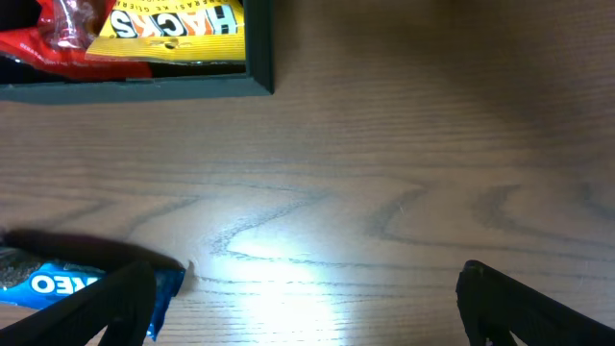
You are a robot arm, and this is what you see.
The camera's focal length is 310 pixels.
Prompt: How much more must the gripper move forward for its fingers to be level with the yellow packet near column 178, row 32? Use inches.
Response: Only counting the approach direction, the yellow packet near column 178, row 32 is forward of the fingertip plane by 6.3 in.

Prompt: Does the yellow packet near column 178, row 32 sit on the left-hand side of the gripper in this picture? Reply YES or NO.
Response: YES

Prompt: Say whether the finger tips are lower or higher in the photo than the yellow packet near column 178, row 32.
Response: The finger tips are lower in the photo.

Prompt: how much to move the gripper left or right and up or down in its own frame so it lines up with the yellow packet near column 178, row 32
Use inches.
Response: In the end effector's frame, pointing the fingers straight at the yellow packet near column 178, row 32 calls for a shift of 3.4 in left and 2.8 in up.

